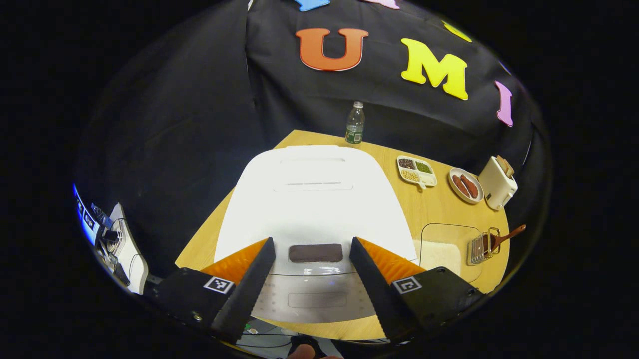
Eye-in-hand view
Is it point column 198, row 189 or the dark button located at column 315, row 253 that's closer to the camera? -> the dark button located at column 315, row 253
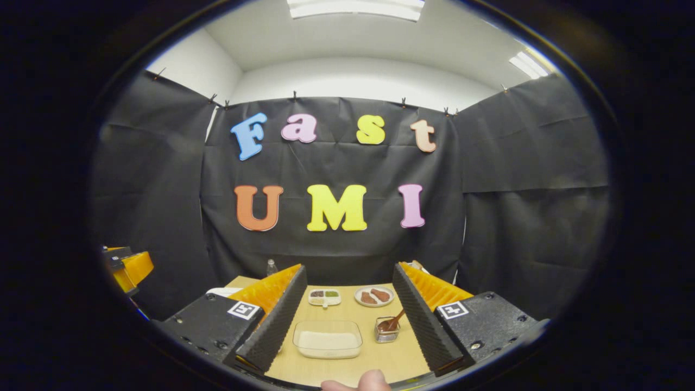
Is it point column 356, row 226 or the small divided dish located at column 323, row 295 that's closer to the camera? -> the small divided dish located at column 323, row 295
